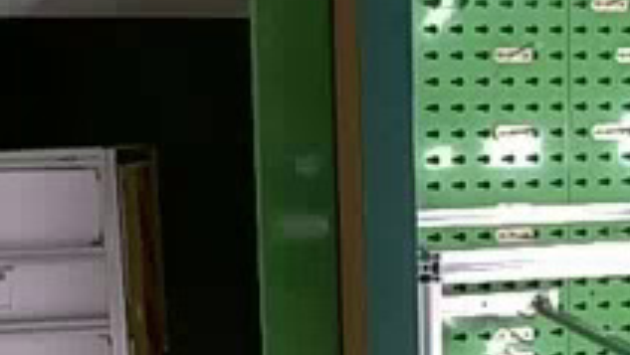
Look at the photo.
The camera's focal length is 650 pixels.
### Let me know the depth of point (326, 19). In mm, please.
I'd estimate 480mm.

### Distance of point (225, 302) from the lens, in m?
It's 1.241m away.

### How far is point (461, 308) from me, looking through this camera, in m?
Its depth is about 1.215m.

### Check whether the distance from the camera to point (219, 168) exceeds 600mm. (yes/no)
yes

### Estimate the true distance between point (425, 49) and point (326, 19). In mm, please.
Around 798mm, point to point.

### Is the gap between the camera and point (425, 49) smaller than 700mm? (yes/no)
no

